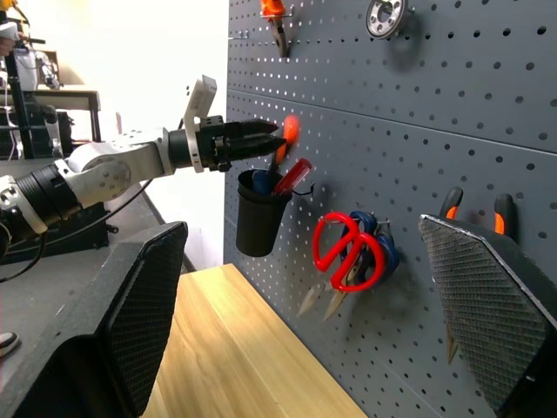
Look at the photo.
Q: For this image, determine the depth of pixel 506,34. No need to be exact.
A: 28 centimetres
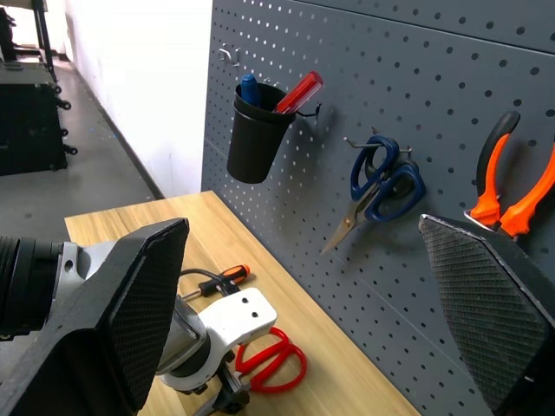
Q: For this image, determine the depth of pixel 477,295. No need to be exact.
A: 8 centimetres
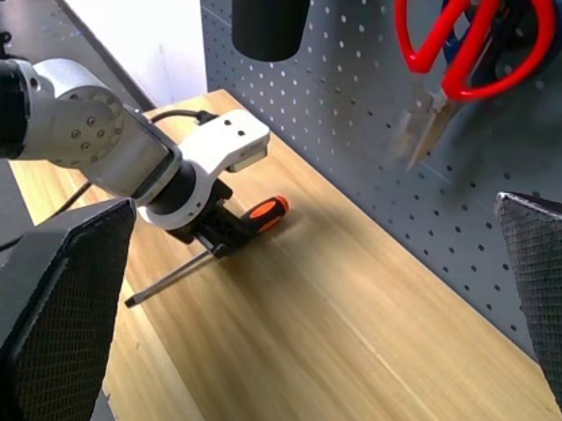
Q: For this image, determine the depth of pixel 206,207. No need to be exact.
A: 46 centimetres
